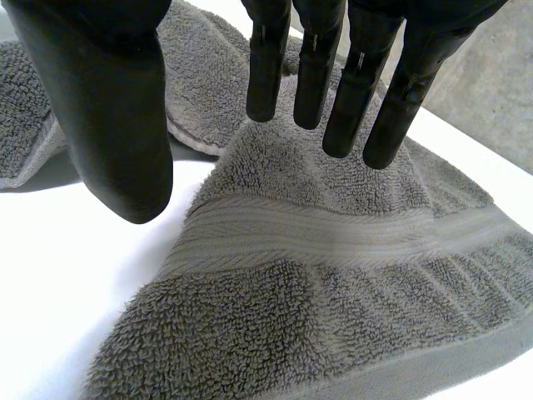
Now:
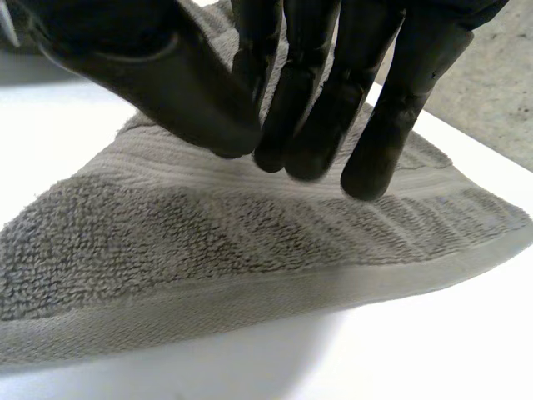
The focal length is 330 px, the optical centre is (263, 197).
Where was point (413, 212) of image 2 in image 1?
[465, 275]
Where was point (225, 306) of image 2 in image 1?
out of view
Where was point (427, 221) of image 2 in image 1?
[479, 284]
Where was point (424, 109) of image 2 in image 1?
[453, 125]
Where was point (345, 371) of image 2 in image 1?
out of view
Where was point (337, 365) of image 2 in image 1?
out of view
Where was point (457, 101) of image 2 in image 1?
[490, 119]
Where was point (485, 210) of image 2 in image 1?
[531, 260]
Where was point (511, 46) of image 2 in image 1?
out of view
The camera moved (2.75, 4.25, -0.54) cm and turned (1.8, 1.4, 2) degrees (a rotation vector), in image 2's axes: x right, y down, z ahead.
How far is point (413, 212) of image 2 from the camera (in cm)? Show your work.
Match in image 1: (465, 275)
Lens distortion: small
Without the rotation = (465, 275) rotated by (-1.8, -1.4, -2) degrees = (458, 278)
Parallax in y = 278 - 212 = 66 px
Pixels from centre = 278 - 197 = 81 px
Depth = (focal length * move down - pixels from centre * move ahead) / parallax = (330 * 4.25 - 81 * (-0.54)) / 66 = (1402.5 - (-43.74)) / 66 = 1446.24 / 66 = 21.9 cm
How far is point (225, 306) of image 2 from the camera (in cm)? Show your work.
Match in image 1: out of view, so can't triangulate
Depth by eye ~ 11.7 cm
